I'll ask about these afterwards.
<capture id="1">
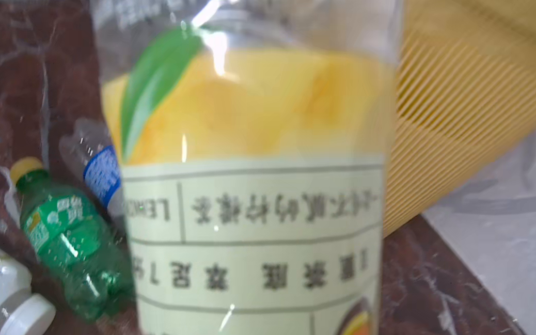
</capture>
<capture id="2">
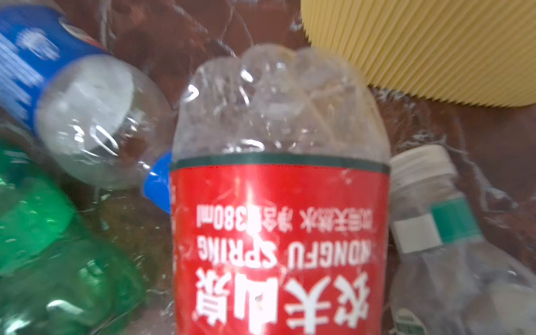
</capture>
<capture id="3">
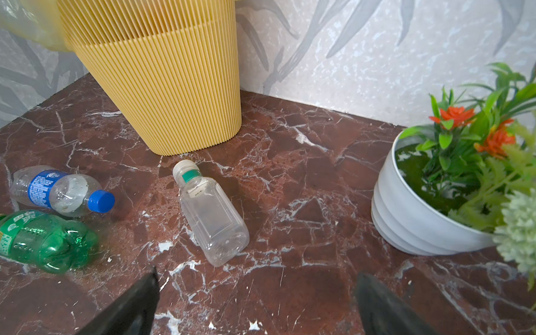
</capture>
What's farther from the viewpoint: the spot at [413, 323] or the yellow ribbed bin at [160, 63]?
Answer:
yellow ribbed bin at [160, 63]
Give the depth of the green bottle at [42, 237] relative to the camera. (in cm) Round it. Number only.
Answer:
23
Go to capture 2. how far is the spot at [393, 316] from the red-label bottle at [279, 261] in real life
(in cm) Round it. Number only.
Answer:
14
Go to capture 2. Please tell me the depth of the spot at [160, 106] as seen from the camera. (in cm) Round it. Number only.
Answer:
15
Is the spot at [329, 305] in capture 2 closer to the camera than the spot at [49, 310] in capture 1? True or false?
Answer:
True.
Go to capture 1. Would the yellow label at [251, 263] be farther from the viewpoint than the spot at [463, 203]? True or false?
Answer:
False.
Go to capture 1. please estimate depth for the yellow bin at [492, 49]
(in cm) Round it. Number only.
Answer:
23
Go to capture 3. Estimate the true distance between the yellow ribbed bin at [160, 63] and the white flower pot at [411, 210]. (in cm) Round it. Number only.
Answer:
32
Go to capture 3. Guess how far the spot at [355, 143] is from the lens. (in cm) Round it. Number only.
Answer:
39
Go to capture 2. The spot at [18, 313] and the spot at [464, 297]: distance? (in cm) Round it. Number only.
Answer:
18
